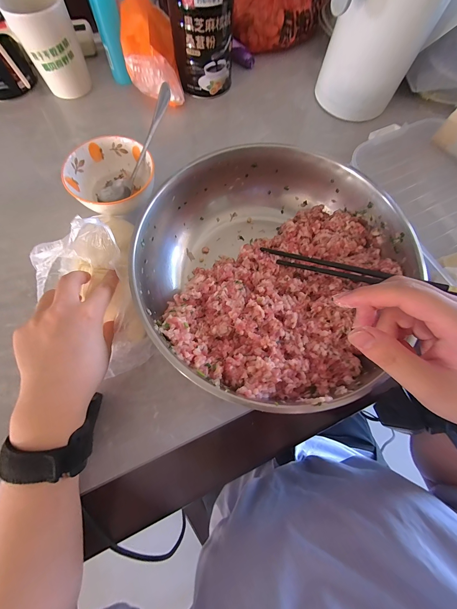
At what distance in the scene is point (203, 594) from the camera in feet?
0.718

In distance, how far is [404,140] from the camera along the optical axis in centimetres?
47.6

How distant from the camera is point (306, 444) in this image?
44.9 centimetres

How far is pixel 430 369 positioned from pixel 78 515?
309 millimetres

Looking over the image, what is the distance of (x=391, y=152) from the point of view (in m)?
0.522

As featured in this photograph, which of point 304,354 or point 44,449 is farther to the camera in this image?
point 304,354

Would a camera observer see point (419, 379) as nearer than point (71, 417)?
Yes

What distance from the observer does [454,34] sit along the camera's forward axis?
0.402 metres

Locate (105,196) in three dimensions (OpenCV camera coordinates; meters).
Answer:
(-0.171, -0.150, 0.350)

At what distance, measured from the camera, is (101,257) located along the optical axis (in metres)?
0.287

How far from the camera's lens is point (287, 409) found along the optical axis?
0.218 m

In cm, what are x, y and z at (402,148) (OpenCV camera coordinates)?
(34.0, -30.5, 49.0)

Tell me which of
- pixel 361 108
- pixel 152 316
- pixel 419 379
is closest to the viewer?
pixel 419 379

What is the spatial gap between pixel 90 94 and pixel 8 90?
0.127m

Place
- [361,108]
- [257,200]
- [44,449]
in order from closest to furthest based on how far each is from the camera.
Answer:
[44,449], [257,200], [361,108]

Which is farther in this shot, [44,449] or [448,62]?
[448,62]

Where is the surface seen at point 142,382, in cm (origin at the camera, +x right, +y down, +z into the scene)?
(-10.1, 9.1, 29.4)

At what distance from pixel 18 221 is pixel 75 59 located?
11.29 inches

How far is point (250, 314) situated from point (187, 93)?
44.8cm

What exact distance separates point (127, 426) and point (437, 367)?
28.6 centimetres

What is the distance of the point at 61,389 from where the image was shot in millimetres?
201

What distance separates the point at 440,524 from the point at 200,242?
14.32 inches

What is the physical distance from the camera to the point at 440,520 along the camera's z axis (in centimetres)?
19.4
